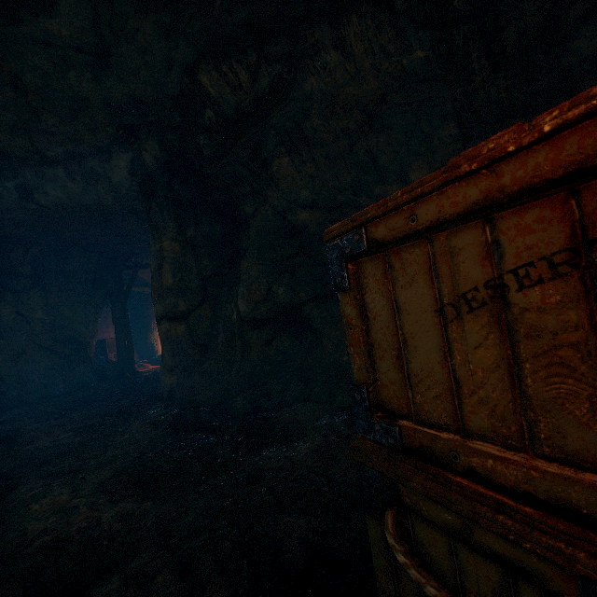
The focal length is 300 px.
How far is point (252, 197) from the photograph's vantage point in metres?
5.88

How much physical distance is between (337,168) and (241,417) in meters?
4.30

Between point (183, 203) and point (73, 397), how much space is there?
22.6 ft

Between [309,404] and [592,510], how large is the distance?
4.00 m

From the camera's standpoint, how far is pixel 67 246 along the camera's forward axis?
929cm

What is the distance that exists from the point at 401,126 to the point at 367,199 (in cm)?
119

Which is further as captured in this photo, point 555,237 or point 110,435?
point 110,435

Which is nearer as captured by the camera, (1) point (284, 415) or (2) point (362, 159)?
(1) point (284, 415)

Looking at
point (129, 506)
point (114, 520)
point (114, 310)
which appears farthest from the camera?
point (114, 310)

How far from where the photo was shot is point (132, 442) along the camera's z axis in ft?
12.8

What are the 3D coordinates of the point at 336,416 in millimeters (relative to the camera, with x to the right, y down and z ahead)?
(463, 1446, 3658)

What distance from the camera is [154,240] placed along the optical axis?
6.03 metres

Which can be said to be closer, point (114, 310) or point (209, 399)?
point (209, 399)

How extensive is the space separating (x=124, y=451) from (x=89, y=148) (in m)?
5.58

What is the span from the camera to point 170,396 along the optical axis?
19.5ft

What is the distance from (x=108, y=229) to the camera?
333 inches

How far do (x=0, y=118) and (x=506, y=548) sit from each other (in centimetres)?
760

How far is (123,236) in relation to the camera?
9086 mm

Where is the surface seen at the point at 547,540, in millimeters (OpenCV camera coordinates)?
(557, 542, 669)

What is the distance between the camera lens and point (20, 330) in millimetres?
8352

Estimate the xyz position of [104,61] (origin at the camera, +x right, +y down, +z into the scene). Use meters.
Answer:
(-2.61, -3.21, 4.03)

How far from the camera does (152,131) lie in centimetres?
544

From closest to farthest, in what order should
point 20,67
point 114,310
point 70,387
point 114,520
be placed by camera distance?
1. point 114,520
2. point 20,67
3. point 70,387
4. point 114,310
